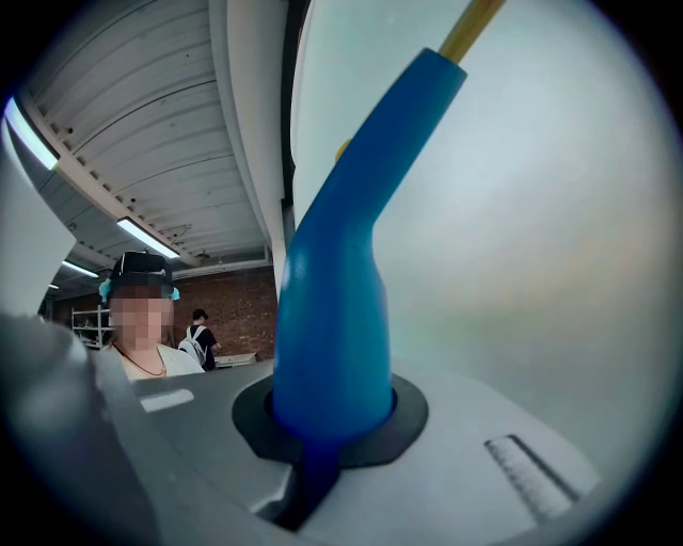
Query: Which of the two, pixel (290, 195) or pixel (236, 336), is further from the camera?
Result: Pixel (236, 336).
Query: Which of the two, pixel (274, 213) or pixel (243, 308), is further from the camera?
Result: Pixel (243, 308).
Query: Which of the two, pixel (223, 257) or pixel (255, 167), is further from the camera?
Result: Pixel (223, 257).
